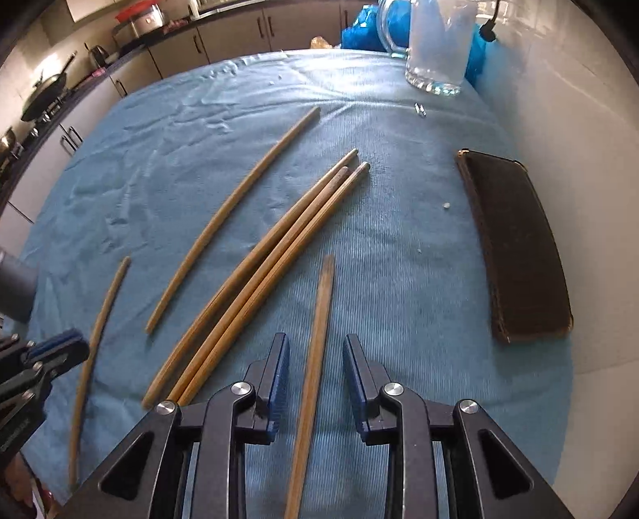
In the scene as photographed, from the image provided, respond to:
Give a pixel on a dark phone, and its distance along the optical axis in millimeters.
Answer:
(515, 247), 140 millimeters

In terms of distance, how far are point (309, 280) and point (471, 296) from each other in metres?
0.103

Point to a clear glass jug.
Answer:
(437,41)

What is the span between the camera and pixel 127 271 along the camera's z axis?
157 millimetres

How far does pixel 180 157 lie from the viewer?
0.210 metres

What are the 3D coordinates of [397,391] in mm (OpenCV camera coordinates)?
(27, 45, 75)

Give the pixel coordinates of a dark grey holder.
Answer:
(11, 283)

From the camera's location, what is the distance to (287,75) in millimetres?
272

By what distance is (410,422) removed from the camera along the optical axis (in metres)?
0.060

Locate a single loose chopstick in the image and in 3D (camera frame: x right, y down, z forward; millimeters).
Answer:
[228,205], at (-65, -39, 170)

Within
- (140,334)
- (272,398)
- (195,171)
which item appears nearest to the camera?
(272,398)

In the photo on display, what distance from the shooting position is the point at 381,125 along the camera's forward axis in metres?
0.210

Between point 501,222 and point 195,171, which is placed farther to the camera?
point 195,171

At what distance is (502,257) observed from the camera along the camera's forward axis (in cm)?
13.9

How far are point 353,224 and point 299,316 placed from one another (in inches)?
2.68

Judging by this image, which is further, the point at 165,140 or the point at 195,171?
the point at 165,140

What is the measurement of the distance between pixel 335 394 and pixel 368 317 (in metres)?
0.046

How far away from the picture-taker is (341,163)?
0.181 m

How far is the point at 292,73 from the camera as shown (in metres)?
0.275

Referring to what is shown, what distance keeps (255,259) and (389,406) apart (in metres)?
0.112

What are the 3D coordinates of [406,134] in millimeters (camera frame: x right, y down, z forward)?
(80, -117, 203)
